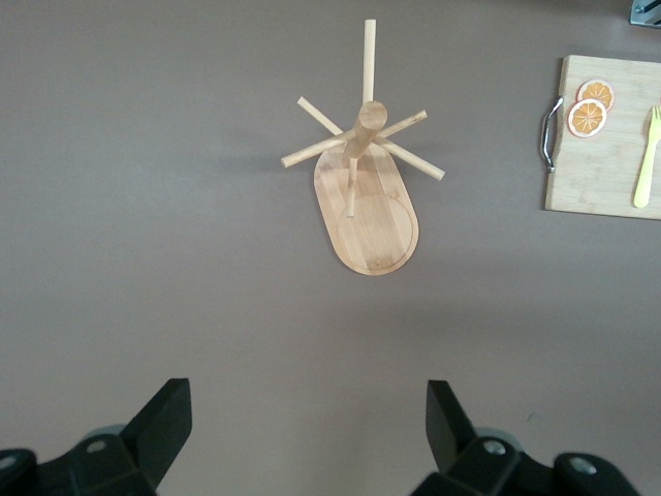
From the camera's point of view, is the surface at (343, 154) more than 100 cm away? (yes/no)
No
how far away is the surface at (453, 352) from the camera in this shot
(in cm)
About 66.0 cm
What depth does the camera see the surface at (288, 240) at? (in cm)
About 63.1 cm
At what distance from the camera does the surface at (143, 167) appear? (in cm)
About 61.1 cm
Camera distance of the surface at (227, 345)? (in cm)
About 64.2 cm
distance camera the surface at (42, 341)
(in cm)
About 62.7 cm
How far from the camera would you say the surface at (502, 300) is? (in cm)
About 65.6 cm
